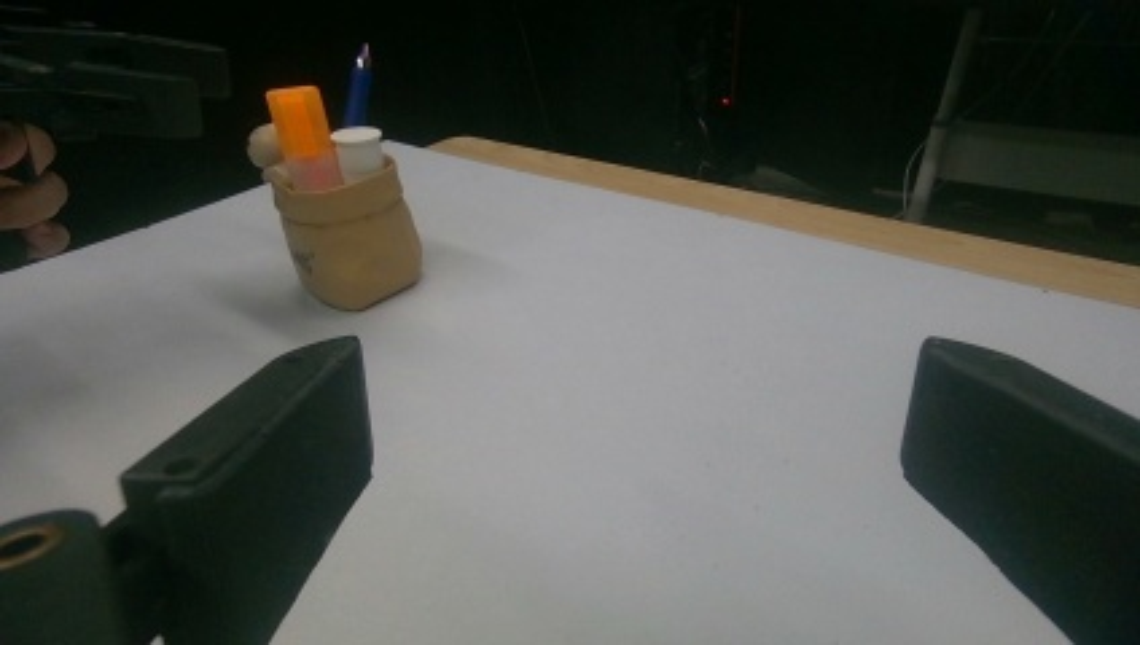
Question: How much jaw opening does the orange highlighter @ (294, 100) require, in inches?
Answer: 1.0 in

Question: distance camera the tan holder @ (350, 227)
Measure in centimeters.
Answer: 32.6 cm

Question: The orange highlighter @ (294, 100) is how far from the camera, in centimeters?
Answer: 30.7 cm

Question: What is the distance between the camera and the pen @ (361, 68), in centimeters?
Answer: 35.8 cm

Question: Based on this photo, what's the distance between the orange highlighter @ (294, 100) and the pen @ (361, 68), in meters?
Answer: 0.066 m

